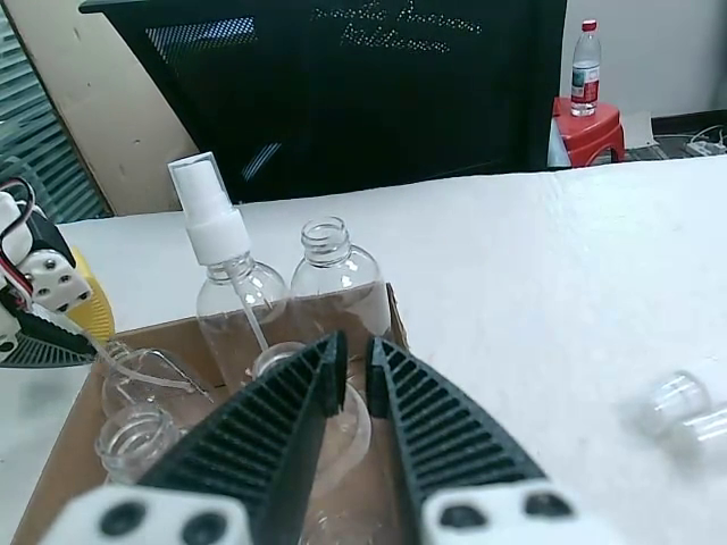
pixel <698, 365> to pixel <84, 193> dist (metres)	1.439
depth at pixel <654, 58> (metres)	2.020
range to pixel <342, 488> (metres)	0.253
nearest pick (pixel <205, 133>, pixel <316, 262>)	pixel <316, 262>
